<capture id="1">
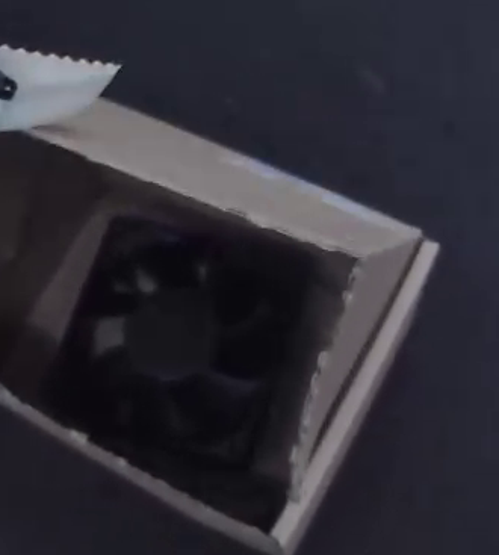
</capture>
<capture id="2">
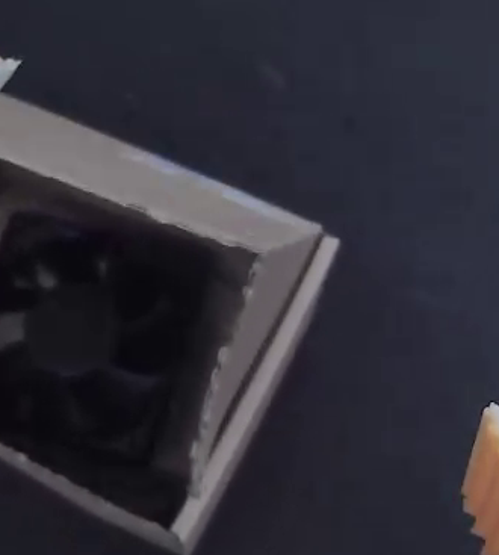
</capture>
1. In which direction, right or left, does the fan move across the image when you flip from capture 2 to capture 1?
right
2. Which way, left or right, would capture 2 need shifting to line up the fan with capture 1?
right
